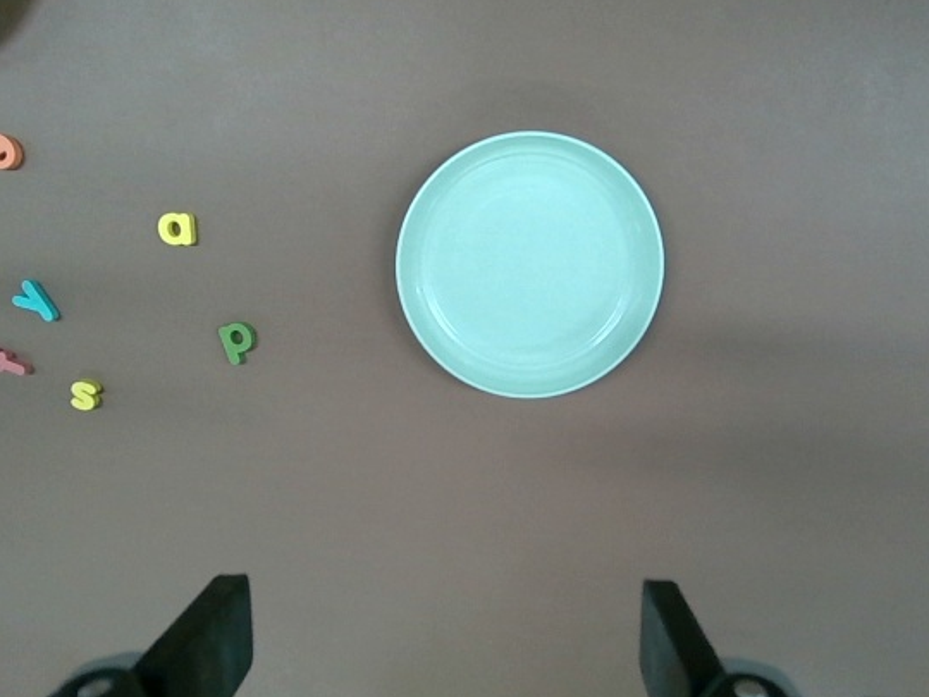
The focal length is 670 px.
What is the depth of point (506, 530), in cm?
58.0
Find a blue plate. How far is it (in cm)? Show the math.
Location: (532, 246)
Endpoints: (396, 265), (663, 265)
Span in the image = 663 - 396 = 267 px
Real span: about 19.9 cm
Depth = focal length * real span / span in the image = 670 * 19.9 / 267 = 49.9 cm
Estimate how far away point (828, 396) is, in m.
0.55
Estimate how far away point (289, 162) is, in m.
0.50
